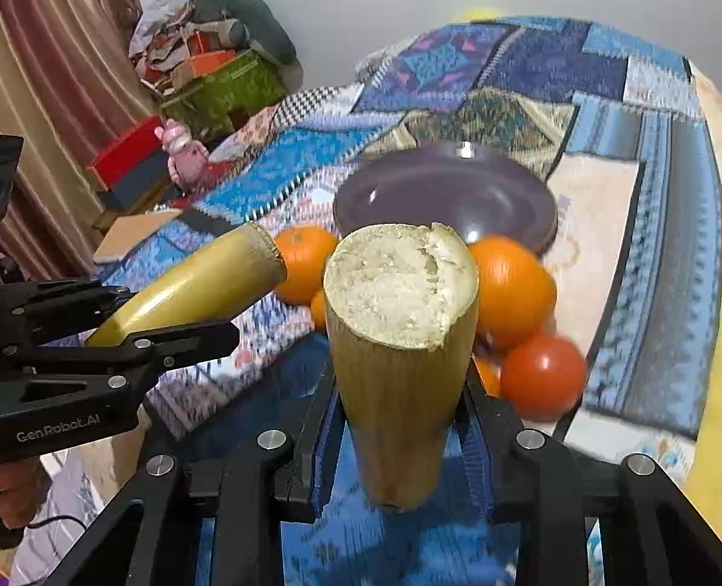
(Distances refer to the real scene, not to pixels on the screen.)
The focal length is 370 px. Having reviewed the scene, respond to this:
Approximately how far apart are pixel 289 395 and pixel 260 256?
93mm

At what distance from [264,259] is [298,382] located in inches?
3.49

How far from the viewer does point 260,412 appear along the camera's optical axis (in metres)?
0.21

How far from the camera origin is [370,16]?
1.22 metres

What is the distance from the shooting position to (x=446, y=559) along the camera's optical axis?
138 mm

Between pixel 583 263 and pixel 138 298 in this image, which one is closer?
pixel 138 298

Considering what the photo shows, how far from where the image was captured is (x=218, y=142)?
148.5 cm

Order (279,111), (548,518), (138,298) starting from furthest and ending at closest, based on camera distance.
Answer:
(279,111) → (138,298) → (548,518)

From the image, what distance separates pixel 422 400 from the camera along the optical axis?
0.258 feet

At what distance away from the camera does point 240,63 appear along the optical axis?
4.469 ft

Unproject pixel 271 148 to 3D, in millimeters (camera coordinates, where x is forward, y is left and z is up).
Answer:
(617, 161, 252)

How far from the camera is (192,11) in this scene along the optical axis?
126.6 centimetres

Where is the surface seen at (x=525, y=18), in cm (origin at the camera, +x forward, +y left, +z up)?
(53.0, -30.5, 53.2)

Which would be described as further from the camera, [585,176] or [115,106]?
[115,106]

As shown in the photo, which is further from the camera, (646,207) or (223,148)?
(223,148)

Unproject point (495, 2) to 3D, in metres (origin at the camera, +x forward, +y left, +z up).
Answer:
(0.992, -0.459, 1.054)

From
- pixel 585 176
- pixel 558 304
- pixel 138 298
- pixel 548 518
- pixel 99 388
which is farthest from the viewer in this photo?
pixel 585 176

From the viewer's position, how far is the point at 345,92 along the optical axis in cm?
58.9

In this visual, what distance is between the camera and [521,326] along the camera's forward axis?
0.19 metres

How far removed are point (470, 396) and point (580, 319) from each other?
166mm

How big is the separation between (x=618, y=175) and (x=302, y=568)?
0.39m

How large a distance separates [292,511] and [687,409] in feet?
0.71

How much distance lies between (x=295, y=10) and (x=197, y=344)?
1718 mm
